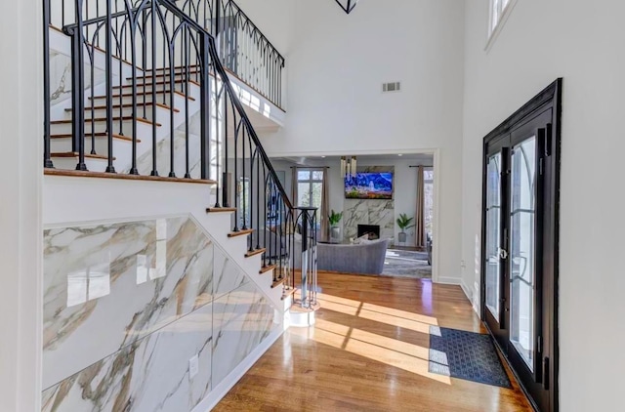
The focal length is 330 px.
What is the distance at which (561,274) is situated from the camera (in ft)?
6.20

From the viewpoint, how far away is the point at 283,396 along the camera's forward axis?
2.32 metres

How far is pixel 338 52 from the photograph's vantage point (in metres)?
5.81

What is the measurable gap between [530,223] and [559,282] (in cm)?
62

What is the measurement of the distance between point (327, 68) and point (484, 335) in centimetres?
473

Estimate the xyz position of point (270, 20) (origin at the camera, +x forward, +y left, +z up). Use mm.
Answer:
(6137, 766, 3417)

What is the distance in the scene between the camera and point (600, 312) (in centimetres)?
151

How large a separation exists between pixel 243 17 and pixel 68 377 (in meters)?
5.12

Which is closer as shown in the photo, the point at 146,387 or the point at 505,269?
the point at 146,387

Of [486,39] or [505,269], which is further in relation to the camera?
[486,39]

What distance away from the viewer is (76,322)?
4.30 ft

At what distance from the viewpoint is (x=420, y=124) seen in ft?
17.9

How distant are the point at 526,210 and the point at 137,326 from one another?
267 cm

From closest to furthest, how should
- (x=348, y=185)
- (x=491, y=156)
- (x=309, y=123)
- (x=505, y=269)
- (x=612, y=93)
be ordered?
1. (x=612, y=93)
2. (x=505, y=269)
3. (x=491, y=156)
4. (x=309, y=123)
5. (x=348, y=185)

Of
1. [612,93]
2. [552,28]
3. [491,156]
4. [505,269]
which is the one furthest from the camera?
[491,156]

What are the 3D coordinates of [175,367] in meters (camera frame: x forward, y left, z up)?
(1.86, 0.77, -0.90)

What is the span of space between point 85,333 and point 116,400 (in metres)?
0.40

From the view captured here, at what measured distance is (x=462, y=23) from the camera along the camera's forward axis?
5242 mm

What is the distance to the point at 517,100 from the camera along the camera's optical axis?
267cm

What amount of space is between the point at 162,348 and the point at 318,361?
1438 millimetres

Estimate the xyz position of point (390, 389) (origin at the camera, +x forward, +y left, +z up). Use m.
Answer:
(2.43, -0.57, -1.34)

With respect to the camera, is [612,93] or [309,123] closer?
[612,93]

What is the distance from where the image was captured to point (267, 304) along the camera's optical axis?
9.60 ft
